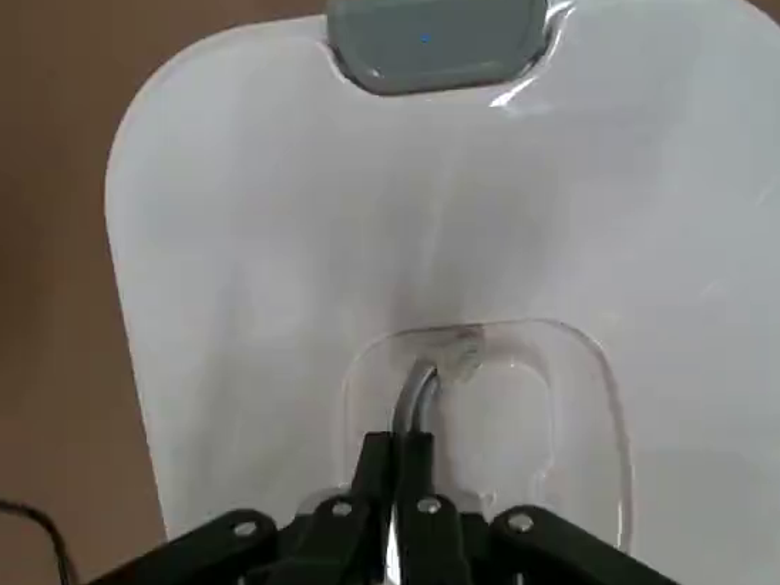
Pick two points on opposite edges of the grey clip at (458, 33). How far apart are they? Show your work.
True size ≈ 6.0 cm
Opposite edges: (336, 50), (545, 21)
Apparent size = sqrt((545 - 336)^2 + (50 - 21)^2) = 211 px
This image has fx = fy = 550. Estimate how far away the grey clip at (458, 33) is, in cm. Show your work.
Depth = focal length * true size / apparent size = 550 * 6.0 / 211 = 15.6 cm
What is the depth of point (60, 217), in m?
0.333
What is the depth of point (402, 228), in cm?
16.8
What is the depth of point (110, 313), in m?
0.352
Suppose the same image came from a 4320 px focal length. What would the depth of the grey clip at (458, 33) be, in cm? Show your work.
Depth = focal length * true size / apparent size = 4320 * 6.0 / 211 = 122.8 cm
